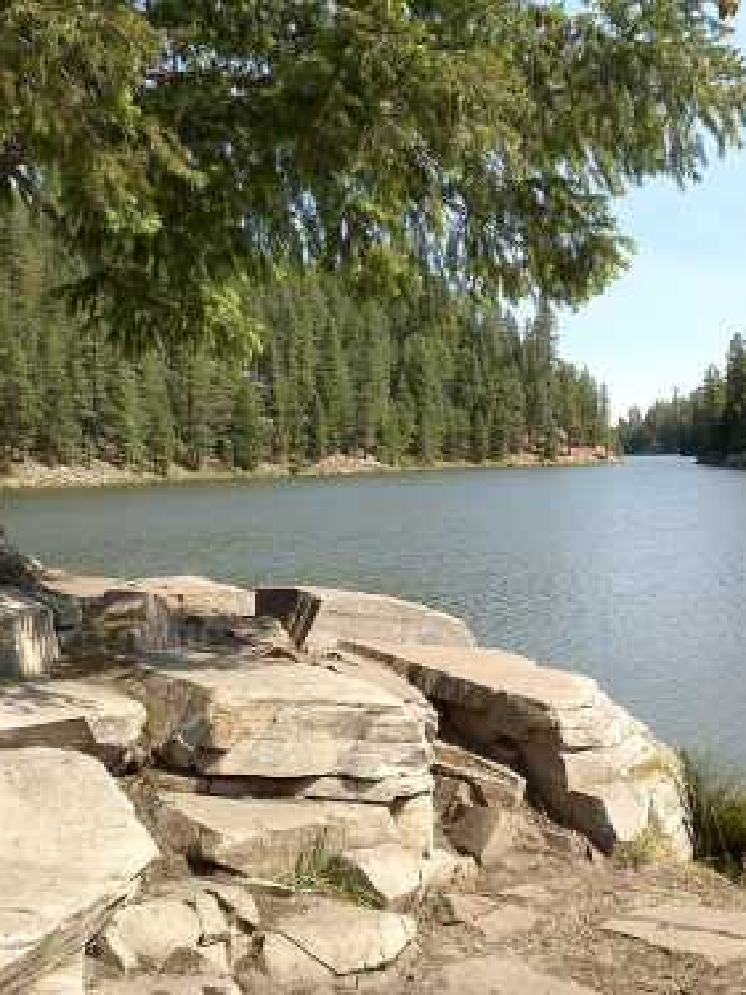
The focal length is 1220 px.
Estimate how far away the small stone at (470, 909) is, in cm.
656.6
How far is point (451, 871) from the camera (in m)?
7.029
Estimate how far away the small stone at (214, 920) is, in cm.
550.4
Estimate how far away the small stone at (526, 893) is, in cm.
702.9
